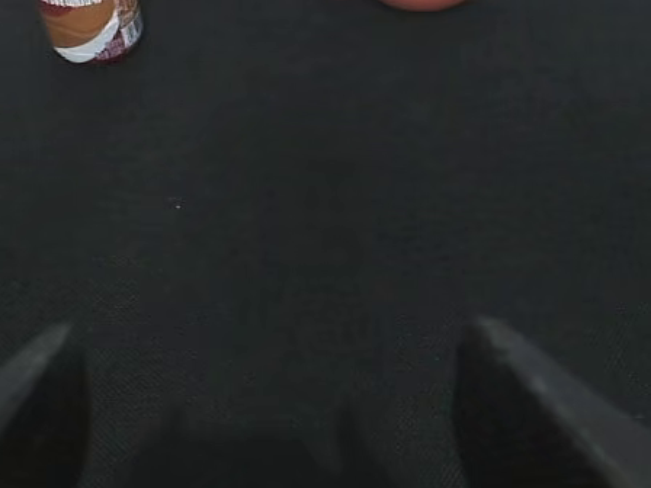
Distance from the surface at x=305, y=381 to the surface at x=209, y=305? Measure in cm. 4.9 cm
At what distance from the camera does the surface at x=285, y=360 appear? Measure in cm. 26.6 cm
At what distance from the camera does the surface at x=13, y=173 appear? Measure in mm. 314 mm
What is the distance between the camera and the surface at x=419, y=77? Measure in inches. 14.1 in
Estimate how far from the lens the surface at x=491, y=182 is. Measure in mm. 320 mm
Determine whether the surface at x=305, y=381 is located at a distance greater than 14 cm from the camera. yes
